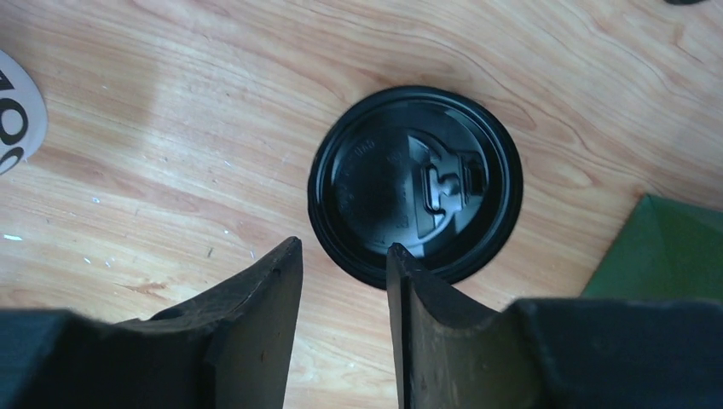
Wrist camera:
Operator: Checking: how far is the spot at pixel (287,64) from the spot at pixel (524,232), in inches? A rough figure will do.
Robot: 6 inches
Operator: Find the distance between the spot at pixel (524,232) and the camera. Answer in inches. A rough figure will do.
Robot: 9 inches
Operator: For this image, determine the depth of the spot at pixel (287,64). Answer in inches. A rough figure will do.
Robot: 7 inches
Operator: Between the spot at pixel (595,30) and the spot at pixel (144,336), which is at greater depth?
Robot: The spot at pixel (595,30)
Operator: In this picture, how far from the camera is the spot at pixel (94,31), in inches? A rough figure will do.
Robot: 6 inches
Operator: 4 inches: is the spot at pixel (327,237) farther than that from the camera?
Robot: Yes
Operator: What depth would a depth sensor at the camera report for the spot at pixel (279,72), in inches? A rough figure will do.
Robot: 7 inches
Operator: In three-dimensional space, how far apart are the spot at pixel (144,336) and the spot at pixel (595,30), in inches? A rough figure will do.
Robot: 9 inches
